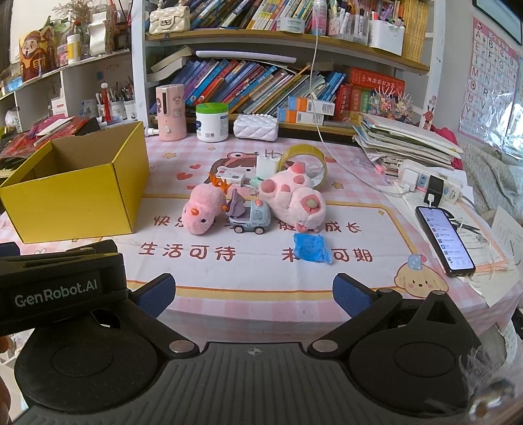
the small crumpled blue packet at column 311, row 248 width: 50 millimetres
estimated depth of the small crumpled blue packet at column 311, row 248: 313 millimetres
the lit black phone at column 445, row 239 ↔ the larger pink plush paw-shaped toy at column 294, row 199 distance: 282 millimetres
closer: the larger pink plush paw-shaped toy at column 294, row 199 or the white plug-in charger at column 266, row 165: the larger pink plush paw-shaped toy
